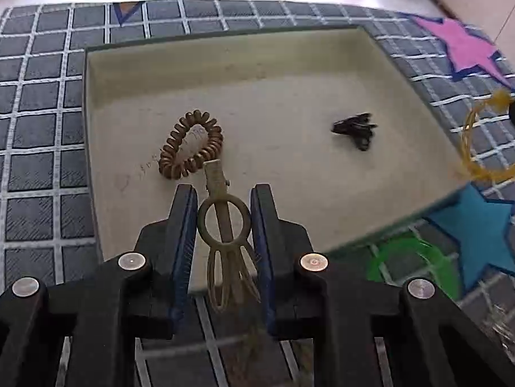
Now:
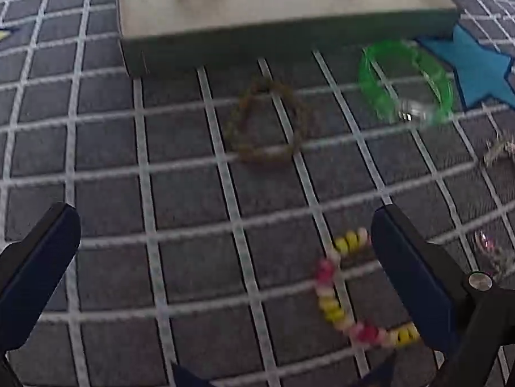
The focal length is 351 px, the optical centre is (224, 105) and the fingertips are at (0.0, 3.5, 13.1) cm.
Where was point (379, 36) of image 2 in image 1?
[387, 230]
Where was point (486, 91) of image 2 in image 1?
[485, 262]
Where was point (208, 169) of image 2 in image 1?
out of view
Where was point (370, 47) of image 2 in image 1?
[379, 247]
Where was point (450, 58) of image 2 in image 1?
[455, 229]
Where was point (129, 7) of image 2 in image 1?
[104, 198]
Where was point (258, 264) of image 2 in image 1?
out of view
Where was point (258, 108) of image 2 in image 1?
[262, 349]
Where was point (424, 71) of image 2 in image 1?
[429, 261]
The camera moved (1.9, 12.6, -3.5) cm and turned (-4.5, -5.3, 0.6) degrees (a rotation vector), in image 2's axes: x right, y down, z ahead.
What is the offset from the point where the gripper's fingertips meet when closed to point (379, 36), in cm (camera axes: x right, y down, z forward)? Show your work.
Same point in image 1: (387, 230)
Lens distortion: too large to triangulate
Depth by eye ≈ 25.3 cm
Right of the camera ≈ 12.2 cm
Down from the camera ≈ -5.4 cm
From the fingertips = (right, down, depth) - fingertips = (12.2, -5.4, 25.3) - (0.0, 3.5, 13.1) = (12.2, -8.9, 12.2) cm
Between the fingers? no
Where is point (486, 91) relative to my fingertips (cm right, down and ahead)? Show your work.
Same point in image 1: (485, 262)
Lens distortion: too large to triangulate
Depth by eye ≈ 23.6 cm
Right of the camera ≈ 22.2 cm
Down from the camera ≈ -1.1 cm
From the fingertips = (right, down, depth) - fingertips = (22.2, -1.1, 23.6) - (0.0, 3.5, 13.1) = (22.2, -4.6, 10.5) cm
Between the fingers? no
